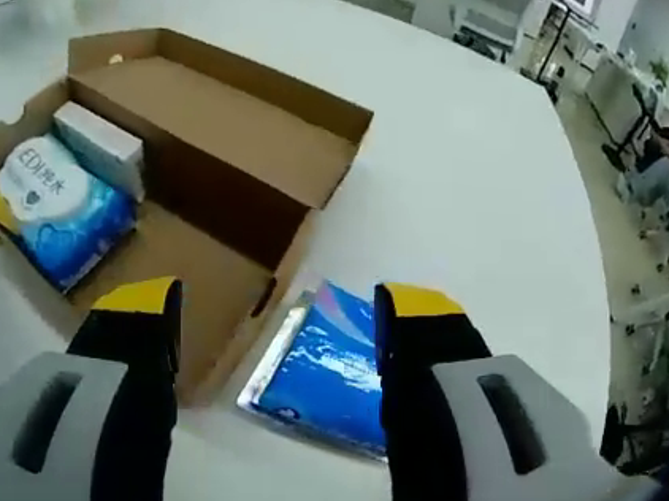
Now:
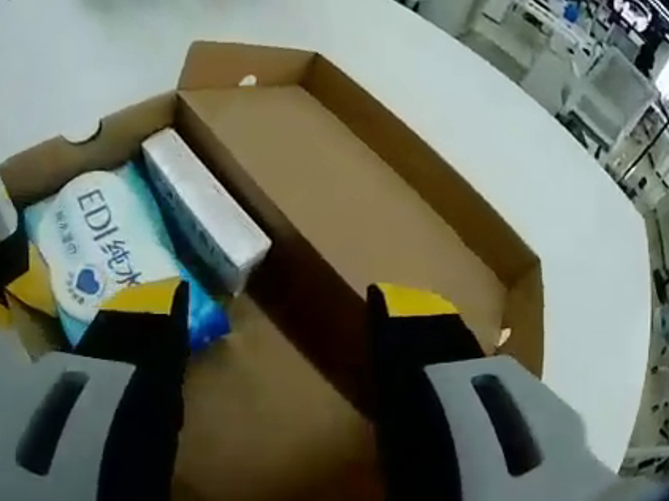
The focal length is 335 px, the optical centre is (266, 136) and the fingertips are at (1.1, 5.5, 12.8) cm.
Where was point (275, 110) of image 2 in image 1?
[141, 73]
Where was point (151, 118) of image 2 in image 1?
[55, 96]
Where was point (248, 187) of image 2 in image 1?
[128, 118]
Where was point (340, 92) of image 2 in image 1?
[187, 51]
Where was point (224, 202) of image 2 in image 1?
[110, 129]
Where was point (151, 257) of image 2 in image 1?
[70, 172]
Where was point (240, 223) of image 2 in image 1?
[121, 137]
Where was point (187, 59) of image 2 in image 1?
[69, 53]
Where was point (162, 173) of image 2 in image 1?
[69, 127]
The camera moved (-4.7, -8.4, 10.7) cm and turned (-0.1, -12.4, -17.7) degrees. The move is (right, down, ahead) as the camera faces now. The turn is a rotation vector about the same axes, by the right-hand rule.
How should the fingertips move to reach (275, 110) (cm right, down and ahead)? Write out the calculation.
Match in image 1: (141, 73)
Lens distortion: too large to triangulate
Estimated depth ≈ 27.6 cm
Right of the camera = (x − centre x) × depth ÷ focal length = (275 − 266) × 27.6 ÷ 335 = 0.7 cm
Down from the camera = (y − centre y) × depth ÷ focal length = (110 − 136) × 27.6 ÷ 335 = -2.1 cm
Offset = (right, down, depth) − fingertips = (0.7, -2.1, 27.6) − (1.1, 5.5, 12.8) = (-0.4, -7.6, 14.8) cm
Is that point where the fingertips would close? no
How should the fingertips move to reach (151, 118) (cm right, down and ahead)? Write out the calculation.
Match in image 1: (55, 96)
Lens distortion: too large to triangulate
Estimated depth ≈ 23.1 cm
Right of the camera ≈ -8.3 cm
Down from the camera ≈ -1.3 cm
Offset = (right, down, depth) − fingertips = (-8.3, -1.3, 23.1) − (1.1, 5.5, 12.8) = (-9.4, -6.8, 10.3) cm
Is that point where the fingertips would close? no
